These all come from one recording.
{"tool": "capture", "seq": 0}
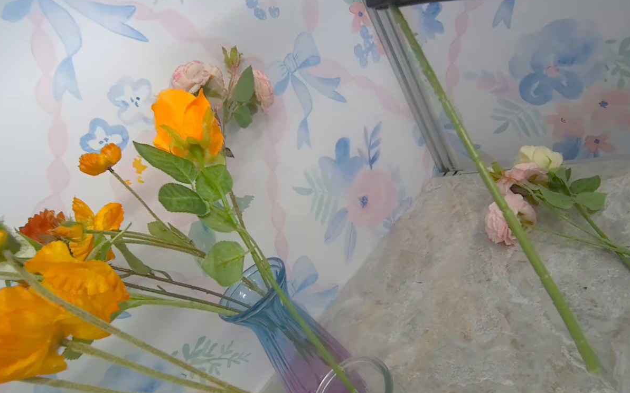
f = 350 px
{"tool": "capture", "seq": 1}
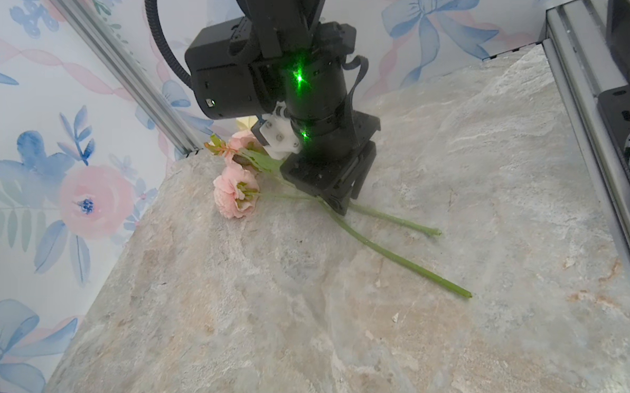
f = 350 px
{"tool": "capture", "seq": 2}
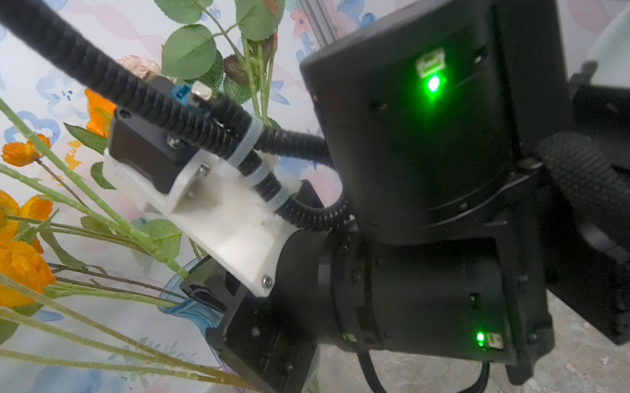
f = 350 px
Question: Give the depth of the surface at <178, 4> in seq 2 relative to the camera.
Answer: 25.4 cm

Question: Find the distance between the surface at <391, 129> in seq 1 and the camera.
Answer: 52.7 cm

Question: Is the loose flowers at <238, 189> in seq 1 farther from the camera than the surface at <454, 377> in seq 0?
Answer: yes

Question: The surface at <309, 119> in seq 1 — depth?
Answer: 29.6 cm

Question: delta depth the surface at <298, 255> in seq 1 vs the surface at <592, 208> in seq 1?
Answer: 12.6 cm

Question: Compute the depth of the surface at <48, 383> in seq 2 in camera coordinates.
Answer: 48.7 cm

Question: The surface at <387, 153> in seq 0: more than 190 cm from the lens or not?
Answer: no

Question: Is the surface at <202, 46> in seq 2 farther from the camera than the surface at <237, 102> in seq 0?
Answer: no

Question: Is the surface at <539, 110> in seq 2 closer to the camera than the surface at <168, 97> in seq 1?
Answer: yes

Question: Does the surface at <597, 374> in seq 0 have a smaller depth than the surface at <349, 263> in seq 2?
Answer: no

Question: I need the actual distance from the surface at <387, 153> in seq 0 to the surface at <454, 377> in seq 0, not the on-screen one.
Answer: 50.6 cm

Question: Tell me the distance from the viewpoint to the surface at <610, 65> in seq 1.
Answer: 42.1 cm

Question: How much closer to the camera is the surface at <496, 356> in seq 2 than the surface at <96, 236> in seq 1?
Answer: 52.6 cm

